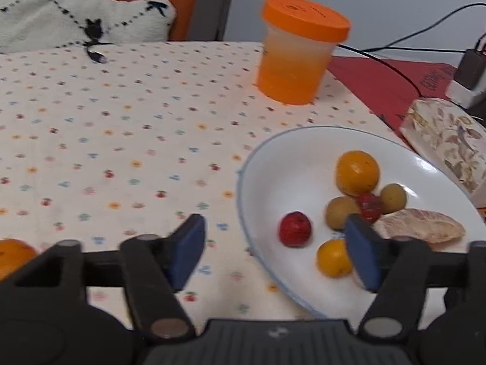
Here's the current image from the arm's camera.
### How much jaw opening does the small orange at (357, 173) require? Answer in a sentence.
Measured across, the small orange at (357, 173) comes to 37mm.

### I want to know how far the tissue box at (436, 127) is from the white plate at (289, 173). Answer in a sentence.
As the crow flies, the tissue box at (436, 127) to the white plate at (289, 173) is 196mm.

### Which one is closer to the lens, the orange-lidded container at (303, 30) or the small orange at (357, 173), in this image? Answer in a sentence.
The nearer to the camera, of the orange-lidded container at (303, 30) and the small orange at (357, 173), is the small orange.

